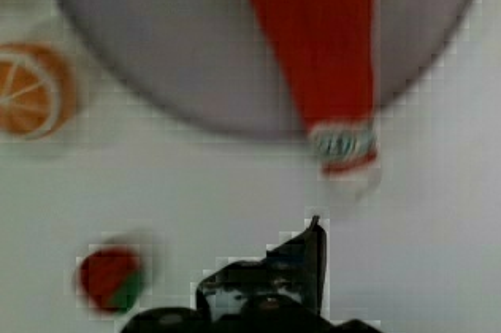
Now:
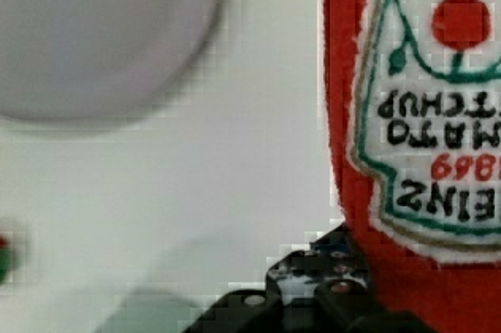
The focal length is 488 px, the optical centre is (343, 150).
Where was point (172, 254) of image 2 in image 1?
out of view
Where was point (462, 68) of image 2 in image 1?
out of view
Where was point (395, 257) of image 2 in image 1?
moved
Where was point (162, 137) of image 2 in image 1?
out of view
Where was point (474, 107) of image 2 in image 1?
out of view
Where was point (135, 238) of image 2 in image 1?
out of view
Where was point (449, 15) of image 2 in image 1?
out of view
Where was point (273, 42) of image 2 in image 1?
out of view
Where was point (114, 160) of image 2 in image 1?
out of view
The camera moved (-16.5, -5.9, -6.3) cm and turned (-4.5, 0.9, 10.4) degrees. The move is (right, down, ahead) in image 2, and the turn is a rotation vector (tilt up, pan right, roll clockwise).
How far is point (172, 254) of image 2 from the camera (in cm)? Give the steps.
In image 1: out of view, so can't triangulate
Depth ≈ 35.7 cm
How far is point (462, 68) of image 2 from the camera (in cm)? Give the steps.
In image 1: out of view, so can't triangulate
Depth ≈ 12.5 cm
